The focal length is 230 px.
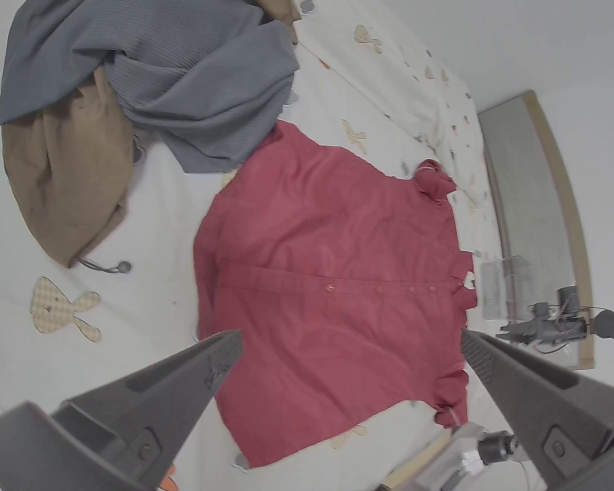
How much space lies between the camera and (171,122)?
185 mm

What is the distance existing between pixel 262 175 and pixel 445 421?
0.637 meters

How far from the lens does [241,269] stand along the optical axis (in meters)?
0.274

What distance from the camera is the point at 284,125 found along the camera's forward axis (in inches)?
12.62

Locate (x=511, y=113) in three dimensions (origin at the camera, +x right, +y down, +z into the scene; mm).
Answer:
(1136, -733, 878)

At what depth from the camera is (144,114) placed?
165mm

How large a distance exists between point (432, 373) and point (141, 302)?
541 mm

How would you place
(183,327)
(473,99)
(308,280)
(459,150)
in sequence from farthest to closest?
(473,99) > (459,150) > (308,280) > (183,327)

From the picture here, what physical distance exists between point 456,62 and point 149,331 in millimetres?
1368

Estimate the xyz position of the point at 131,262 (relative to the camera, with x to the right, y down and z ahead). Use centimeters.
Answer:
(-18.1, 2.1, 21.9)

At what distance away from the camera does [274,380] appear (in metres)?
0.275

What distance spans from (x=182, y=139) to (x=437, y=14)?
104.1cm

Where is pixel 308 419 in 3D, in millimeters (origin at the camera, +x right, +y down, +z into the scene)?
(-6, 238, 285)

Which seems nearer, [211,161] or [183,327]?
[183,327]

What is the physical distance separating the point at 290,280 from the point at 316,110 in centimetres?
30.0

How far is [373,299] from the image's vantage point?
1.270ft

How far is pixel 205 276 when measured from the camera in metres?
0.249

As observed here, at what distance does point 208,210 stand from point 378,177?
1.037ft

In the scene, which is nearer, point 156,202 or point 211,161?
point 156,202

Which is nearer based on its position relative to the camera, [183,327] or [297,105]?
[183,327]

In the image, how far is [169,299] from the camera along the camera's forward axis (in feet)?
0.765

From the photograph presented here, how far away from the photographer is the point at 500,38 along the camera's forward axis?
1.832 feet

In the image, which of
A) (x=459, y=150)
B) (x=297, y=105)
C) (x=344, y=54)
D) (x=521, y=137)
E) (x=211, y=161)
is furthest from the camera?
(x=521, y=137)
